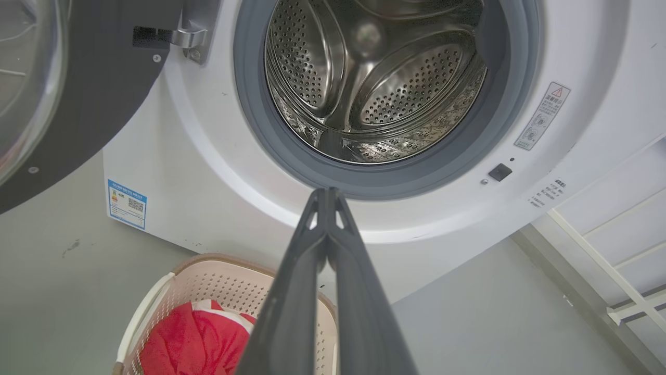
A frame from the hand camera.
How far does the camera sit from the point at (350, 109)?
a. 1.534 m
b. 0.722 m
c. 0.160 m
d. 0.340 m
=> b
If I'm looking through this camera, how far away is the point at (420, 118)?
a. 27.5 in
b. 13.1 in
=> a
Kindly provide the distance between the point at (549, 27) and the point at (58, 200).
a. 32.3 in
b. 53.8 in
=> a
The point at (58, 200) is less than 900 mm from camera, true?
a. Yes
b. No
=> a
